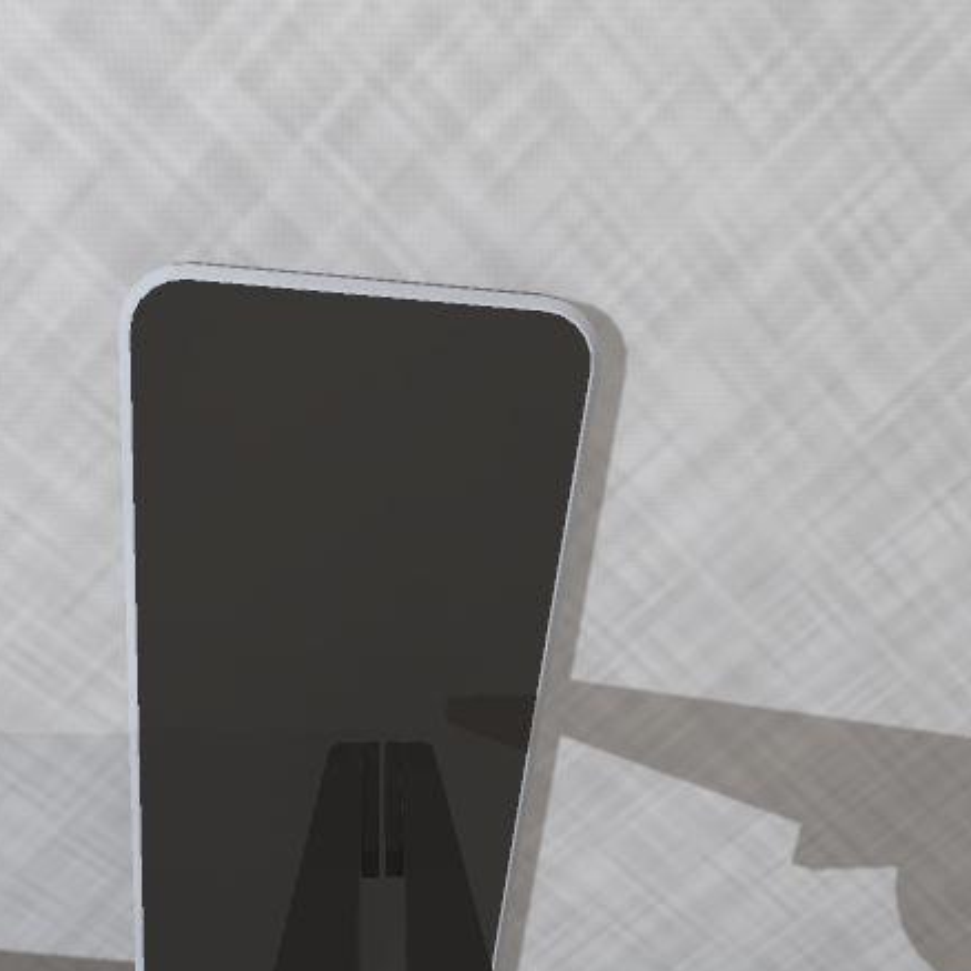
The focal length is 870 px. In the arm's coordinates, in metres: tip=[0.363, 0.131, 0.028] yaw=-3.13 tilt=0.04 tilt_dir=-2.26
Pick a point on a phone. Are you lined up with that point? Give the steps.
Phone: pixel (331, 593)
Going straight down, the gripper lands at: (377, 685)
Gap right in the image ~ -0.008 m
Gap up in the image ~ 0.017 m
Image right, in the arm's axes = (cos(yaw), sin(yaw)) = (cos(-3.13), sin(-3.13)) = (-1.000, -0.012)
Image up, in the arm's axes = (-sin(yaw), cos(yaw)) = (0.012, -1.000)
Move = gap right * image right + gap up * image up = -0.008 * (-1.000, -0.012) + 0.017 * (0.012, -1.000) = (0.008, -0.017) m
Goal = tip + move = (0.363, 0.131) + (0.008, -0.017) = (0.371, 0.114) m
Length of the move = sqrt(0.008**2 + (-0.017)**2) = 0.019 m
Lined up (within 0.02 m)? 0.019 < 0.02, so yes
